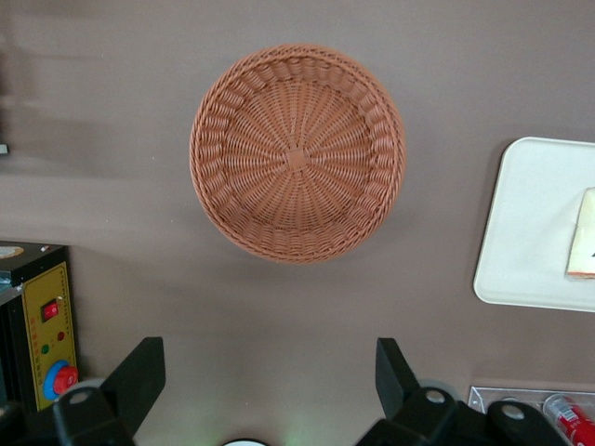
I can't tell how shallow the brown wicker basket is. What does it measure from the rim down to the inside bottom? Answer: 48 mm
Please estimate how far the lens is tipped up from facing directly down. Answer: 13°
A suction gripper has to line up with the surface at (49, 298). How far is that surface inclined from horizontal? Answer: 89°
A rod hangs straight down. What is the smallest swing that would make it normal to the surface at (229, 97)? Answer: 61°
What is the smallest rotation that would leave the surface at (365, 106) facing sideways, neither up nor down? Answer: 28°
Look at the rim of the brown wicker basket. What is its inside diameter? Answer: 274 mm
